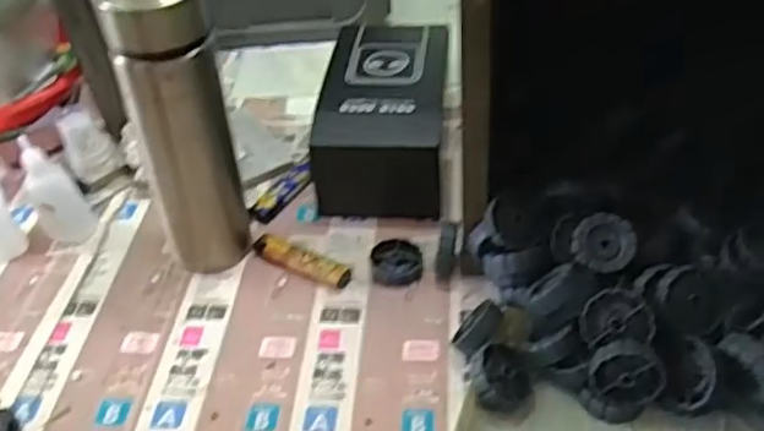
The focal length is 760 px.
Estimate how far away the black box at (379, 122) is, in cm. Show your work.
Opposite edges: (381, 26), (381, 217)
Physical size ≈ 15.5 cm
Apparent size = 217 − 26 = 191 px
Depth = focal length × physical size / apparent size = 760 × 15.5 / 191 = 61.7 cm
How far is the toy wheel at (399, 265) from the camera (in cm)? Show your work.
Opposite edges: (370, 262), (423, 262)
Physical size ≈ 3.8 cm
Apparent size = 423 − 370 = 53 px
Depth = focal length × physical size / apparent size = 760 × 3.8 / 53 = 54.5 cm
